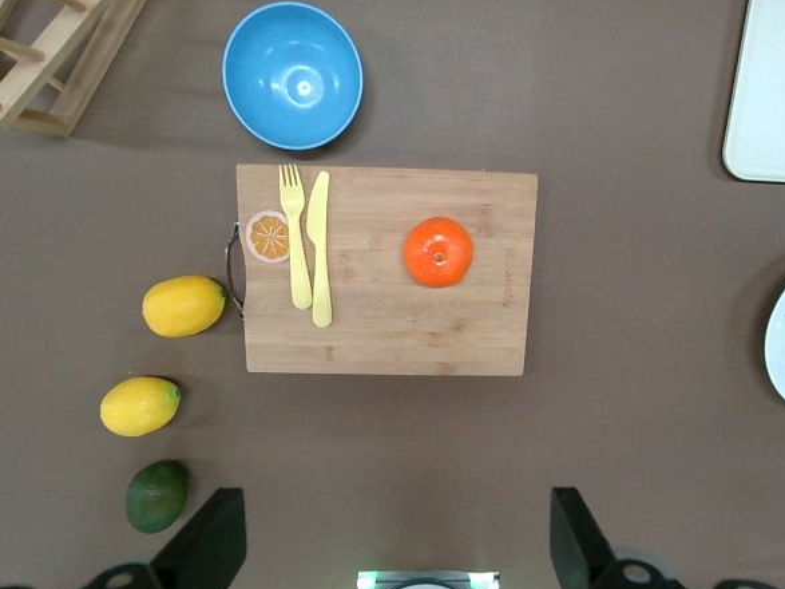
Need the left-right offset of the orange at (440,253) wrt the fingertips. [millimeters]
right by 18

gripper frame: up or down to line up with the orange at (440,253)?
up

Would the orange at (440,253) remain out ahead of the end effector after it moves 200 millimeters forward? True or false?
true

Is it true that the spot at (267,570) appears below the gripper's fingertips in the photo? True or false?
true

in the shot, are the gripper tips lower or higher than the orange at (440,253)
lower

